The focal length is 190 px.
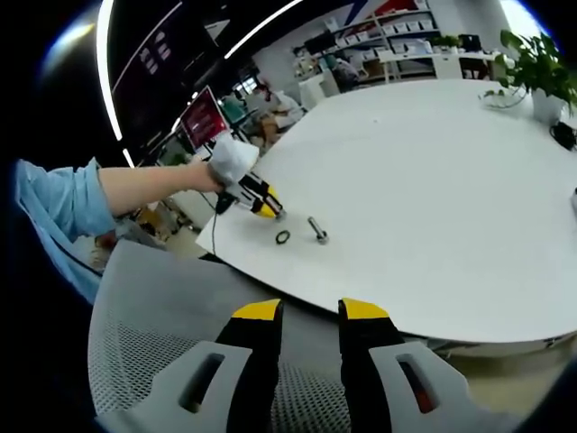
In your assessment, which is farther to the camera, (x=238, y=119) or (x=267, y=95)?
(x=267, y=95)

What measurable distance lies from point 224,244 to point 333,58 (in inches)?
172.39

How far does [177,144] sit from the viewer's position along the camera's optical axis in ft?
12.06

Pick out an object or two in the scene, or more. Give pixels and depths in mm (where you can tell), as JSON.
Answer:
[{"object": "washer", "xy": [283, 237], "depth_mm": 399}, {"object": "potted plant", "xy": [534, 63]}]

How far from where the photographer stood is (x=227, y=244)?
49.1 centimetres

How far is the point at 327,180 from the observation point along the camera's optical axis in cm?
46.1

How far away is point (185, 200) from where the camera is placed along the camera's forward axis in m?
2.08

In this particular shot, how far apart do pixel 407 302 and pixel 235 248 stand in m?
0.40

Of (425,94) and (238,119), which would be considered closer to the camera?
(425,94)

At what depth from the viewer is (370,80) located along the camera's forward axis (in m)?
3.46

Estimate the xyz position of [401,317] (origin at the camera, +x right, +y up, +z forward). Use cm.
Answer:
(12.5, -12.8, 19.1)

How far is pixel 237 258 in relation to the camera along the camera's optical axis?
1.402ft

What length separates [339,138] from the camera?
0.59 metres

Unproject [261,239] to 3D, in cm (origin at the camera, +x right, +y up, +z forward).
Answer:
(-9.5, -5.4, 43.2)

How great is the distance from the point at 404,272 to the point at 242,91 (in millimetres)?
5282

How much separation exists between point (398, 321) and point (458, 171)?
1.001ft

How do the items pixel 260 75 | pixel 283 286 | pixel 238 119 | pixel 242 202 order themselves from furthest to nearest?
pixel 260 75 > pixel 238 119 > pixel 242 202 > pixel 283 286

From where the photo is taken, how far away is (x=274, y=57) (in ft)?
11.66
